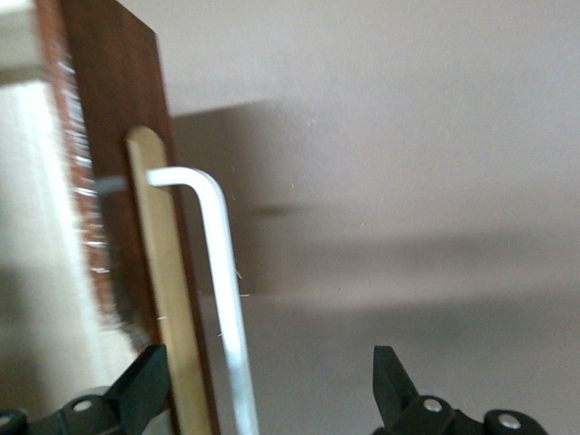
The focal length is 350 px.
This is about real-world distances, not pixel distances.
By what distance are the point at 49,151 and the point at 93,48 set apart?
79 millimetres

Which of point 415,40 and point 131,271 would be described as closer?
point 131,271

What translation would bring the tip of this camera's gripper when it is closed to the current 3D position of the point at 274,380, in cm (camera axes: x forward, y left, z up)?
(17.4, 0.8, -9.1)

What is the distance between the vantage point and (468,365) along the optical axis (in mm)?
306

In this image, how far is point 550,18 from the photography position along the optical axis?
0.845 ft

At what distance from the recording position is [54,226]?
0.201 m

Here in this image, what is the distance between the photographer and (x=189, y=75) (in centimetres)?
30.6

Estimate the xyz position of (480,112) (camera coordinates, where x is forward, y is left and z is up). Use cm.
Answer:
(27.4, -14.8, 8.6)

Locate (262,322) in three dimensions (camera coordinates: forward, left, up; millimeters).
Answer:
(331, 29, -95)

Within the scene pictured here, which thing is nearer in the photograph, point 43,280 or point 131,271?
point 131,271

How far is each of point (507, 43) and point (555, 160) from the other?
0.097 m

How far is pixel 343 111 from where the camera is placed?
29.1cm

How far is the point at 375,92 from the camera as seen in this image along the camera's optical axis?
285mm

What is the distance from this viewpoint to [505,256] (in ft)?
0.943

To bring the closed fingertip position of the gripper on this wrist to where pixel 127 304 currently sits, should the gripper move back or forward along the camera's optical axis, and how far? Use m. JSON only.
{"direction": "back", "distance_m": 0.018}

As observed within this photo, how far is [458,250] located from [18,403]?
33.2 cm

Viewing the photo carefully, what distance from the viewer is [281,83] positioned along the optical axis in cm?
29.5

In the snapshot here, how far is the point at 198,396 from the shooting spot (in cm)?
17.3

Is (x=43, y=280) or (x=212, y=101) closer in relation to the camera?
(x=43, y=280)

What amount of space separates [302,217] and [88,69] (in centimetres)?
20.0

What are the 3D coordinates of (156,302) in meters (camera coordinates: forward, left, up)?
(0.161, 0.063, -0.037)

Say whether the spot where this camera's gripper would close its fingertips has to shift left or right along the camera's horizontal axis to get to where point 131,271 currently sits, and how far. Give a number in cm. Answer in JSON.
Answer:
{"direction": "left", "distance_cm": 5.9}

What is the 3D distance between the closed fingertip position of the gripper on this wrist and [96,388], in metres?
0.124

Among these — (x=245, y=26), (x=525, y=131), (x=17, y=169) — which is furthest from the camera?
(x=245, y=26)

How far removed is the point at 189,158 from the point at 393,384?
26.3 centimetres

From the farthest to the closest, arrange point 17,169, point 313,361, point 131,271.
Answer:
point 313,361, point 17,169, point 131,271

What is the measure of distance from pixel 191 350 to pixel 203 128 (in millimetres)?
204
